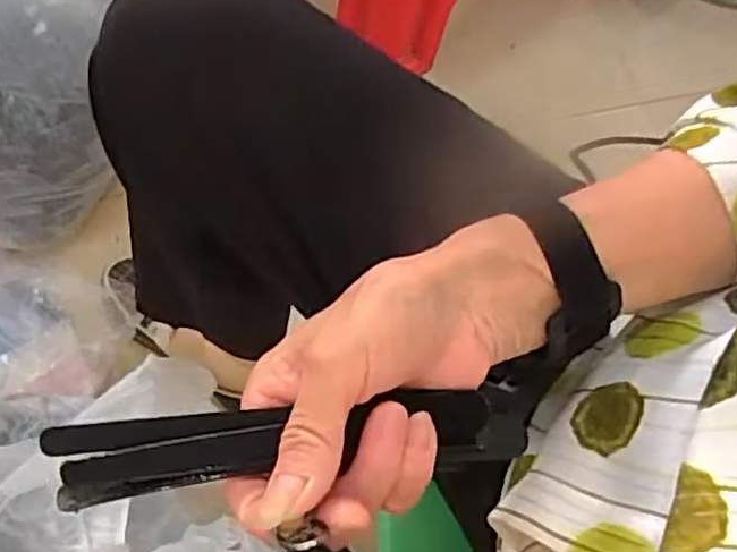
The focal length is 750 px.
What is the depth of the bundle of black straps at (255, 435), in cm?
27.7
